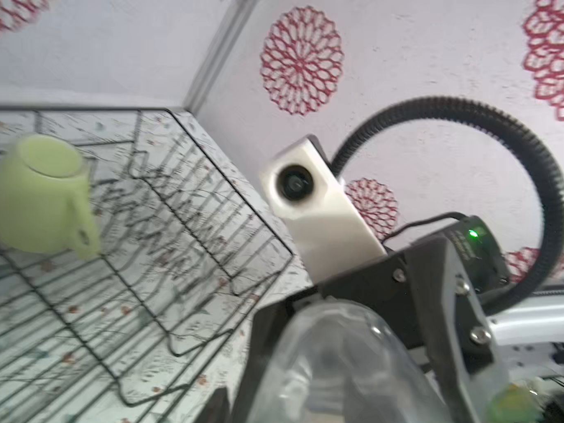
Operator: Could you work out how far sideways the hand needs to shift to line up with the lime-green mug seen at (41,216)?
(a) left: 24.9 cm
(b) right: 24.9 cm
Robot: (a)
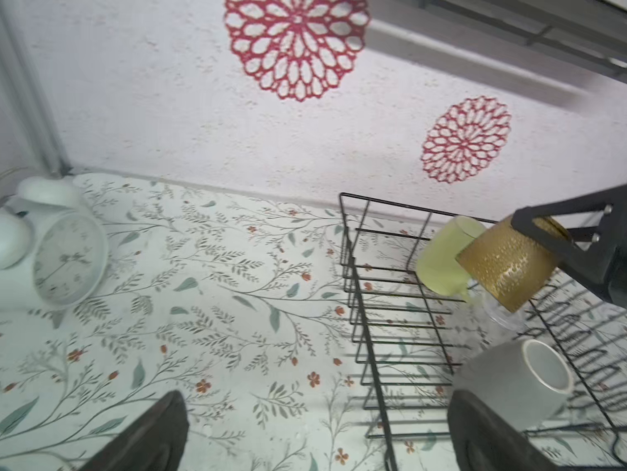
Operator: Could you work out how far sideways the hand needs to shift to line up with the white alarm clock seen at (28,248)?
(a) right: 26.2 cm
(b) left: 26.2 cm
Robot: (b)
